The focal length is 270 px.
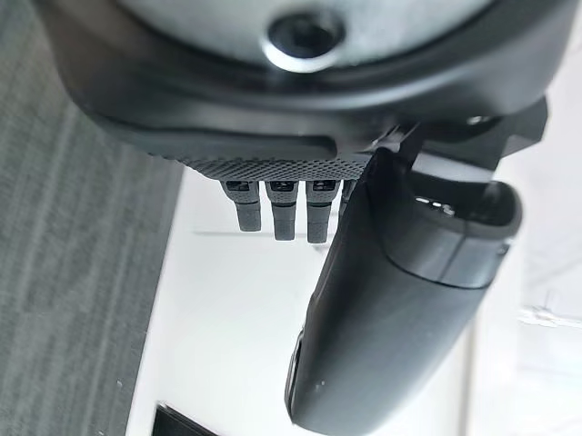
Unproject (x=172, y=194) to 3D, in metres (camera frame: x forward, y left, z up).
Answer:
(0.751, 0.361, 0.096)

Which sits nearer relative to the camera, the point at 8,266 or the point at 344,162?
the point at 344,162

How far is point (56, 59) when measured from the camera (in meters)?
0.048

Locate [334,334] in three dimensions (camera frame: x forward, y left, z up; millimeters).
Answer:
(66, -7, -25)

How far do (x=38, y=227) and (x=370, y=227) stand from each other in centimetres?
70.0

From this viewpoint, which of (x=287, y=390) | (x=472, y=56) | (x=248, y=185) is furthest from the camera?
(x=248, y=185)

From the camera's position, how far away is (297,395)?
0.266 ft

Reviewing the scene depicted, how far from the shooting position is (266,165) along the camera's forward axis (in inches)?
3.98

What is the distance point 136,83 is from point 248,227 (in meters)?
0.135

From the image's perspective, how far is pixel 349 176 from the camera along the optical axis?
114mm

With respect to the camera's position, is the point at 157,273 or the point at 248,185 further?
the point at 157,273

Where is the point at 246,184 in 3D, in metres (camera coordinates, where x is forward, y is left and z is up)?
(0.139, 0.029, 0.023)

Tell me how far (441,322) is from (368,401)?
0.031 meters

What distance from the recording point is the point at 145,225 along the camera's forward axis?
69.8cm

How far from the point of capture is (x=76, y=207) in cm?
57.2

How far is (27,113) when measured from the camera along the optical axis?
1.623ft

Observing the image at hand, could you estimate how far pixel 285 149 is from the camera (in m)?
0.061

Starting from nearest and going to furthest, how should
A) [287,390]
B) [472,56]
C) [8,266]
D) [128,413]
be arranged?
[472,56] < [287,390] < [8,266] < [128,413]

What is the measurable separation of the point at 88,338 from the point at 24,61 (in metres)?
0.559

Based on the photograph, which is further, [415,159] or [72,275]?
[72,275]

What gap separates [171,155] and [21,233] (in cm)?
65.8

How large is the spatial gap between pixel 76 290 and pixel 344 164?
707mm

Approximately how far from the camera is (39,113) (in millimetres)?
509
